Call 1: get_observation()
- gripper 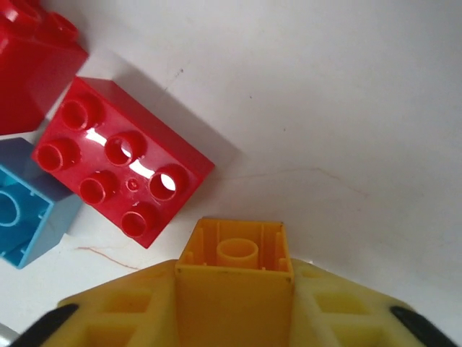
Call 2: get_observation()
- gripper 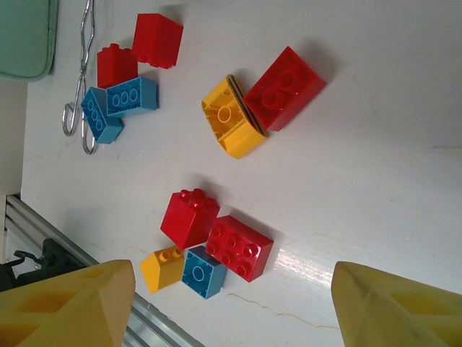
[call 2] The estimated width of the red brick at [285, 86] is 4.8 cm.
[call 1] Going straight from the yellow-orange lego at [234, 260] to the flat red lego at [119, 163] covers 4.4 cm.
